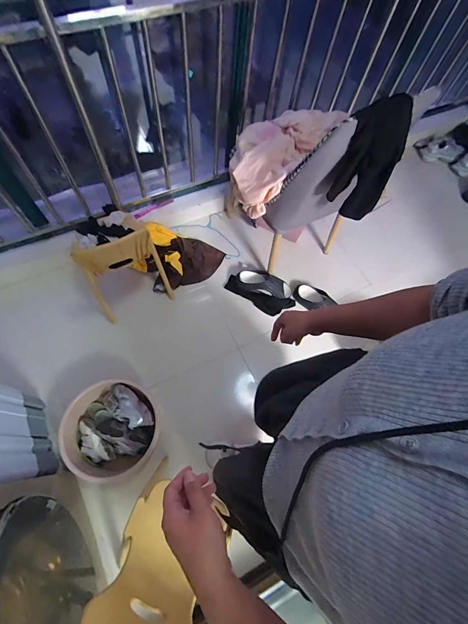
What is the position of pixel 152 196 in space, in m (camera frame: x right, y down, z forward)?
(-0.408, -0.582, 1.564)

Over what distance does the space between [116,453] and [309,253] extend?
4.553ft

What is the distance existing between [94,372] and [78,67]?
216.5 centimetres

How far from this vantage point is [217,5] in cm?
100.0

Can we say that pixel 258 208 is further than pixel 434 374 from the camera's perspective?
Yes

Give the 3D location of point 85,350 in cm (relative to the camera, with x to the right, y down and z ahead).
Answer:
(-65.7, 17.0, 136.9)

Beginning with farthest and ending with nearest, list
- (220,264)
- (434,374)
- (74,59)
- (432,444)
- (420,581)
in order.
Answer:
(74,59)
(220,264)
(434,374)
(432,444)
(420,581)

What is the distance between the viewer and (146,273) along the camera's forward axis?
1553mm

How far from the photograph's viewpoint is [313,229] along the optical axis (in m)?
1.677

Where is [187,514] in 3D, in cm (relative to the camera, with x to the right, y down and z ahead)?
(-5.3, 23.2, 35.2)

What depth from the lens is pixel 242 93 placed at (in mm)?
1383

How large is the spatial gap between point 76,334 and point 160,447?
615 millimetres

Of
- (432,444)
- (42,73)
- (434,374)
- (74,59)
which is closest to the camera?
(432,444)

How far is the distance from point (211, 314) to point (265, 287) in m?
0.302

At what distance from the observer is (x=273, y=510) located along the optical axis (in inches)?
15.99

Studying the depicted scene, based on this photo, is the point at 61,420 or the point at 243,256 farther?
the point at 243,256

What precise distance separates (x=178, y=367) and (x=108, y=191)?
0.848m

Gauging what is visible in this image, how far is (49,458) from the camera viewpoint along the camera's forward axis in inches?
45.99

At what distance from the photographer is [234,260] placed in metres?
1.656

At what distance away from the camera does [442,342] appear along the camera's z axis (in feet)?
0.744

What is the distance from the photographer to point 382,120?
838 millimetres

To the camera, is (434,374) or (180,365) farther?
(180,365)

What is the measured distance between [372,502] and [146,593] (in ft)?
3.244
